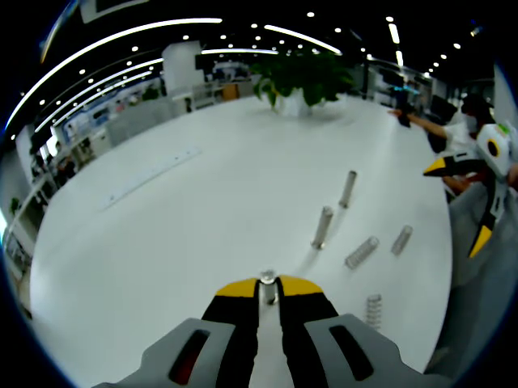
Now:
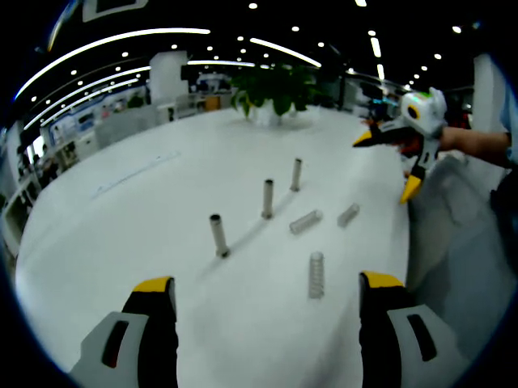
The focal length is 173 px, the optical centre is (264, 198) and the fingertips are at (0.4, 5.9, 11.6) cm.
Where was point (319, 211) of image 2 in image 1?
[374, 238]
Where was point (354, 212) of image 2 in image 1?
[407, 236]
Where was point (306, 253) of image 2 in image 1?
[363, 292]
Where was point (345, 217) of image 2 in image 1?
[399, 242]
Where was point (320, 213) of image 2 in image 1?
[375, 241]
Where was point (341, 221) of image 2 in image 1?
[395, 247]
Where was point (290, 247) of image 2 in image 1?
[346, 285]
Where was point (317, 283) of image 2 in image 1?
[373, 327]
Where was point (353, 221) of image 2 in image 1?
[406, 247]
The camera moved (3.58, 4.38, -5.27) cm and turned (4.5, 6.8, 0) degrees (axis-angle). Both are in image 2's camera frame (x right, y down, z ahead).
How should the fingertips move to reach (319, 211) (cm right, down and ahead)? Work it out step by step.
In image 1: (374, 238)
Lens distortion: too large to triangulate
Depth by eye ≈ 23.7 cm
Right of the camera ≈ 7.9 cm
Down from the camera ≈ 1.9 cm
Offset = (right, down, depth) - fingertips = (7.9, 1.9, 23.7) - (0.4, 5.9, 11.6) = (7.5, -4.0, 12.1) cm
Between the fingers? no
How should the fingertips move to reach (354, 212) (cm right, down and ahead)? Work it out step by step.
In image 1: (407, 236)
Lens distortion: too large to triangulate
Depth by eye ≈ 24.0 cm
Right of the camera ≈ 13.9 cm
Down from the camera ≈ 2.3 cm
Offset = (right, down, depth) - fingertips = (13.9, 2.3, 24.0) - (0.4, 5.9, 11.6) = (13.5, -3.6, 12.4) cm
Between the fingers? no
